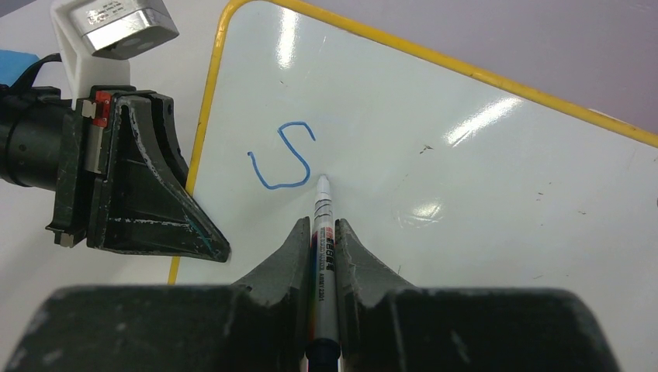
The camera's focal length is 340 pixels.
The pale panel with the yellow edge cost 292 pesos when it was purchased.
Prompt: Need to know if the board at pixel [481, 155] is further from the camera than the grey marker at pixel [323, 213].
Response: Yes

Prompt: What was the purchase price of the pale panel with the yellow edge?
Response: The panel cost 292 pesos.

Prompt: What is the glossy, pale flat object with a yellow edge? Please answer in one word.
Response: Whiteboard

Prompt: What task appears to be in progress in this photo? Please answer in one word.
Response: Writing

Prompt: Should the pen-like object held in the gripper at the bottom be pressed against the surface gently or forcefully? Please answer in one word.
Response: Gently

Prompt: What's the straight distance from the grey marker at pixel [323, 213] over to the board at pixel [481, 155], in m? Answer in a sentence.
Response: It's about 0.10 m.

